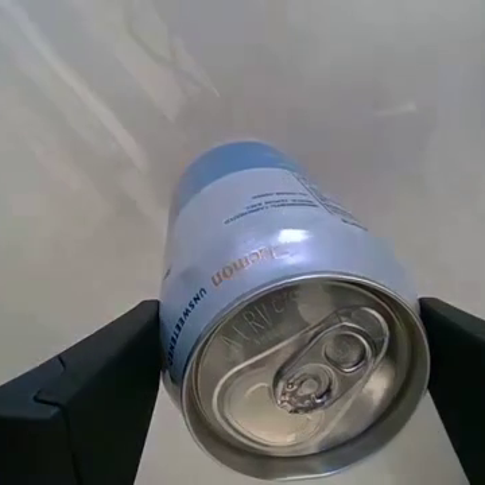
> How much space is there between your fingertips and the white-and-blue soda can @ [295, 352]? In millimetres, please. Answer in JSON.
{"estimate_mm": 18}
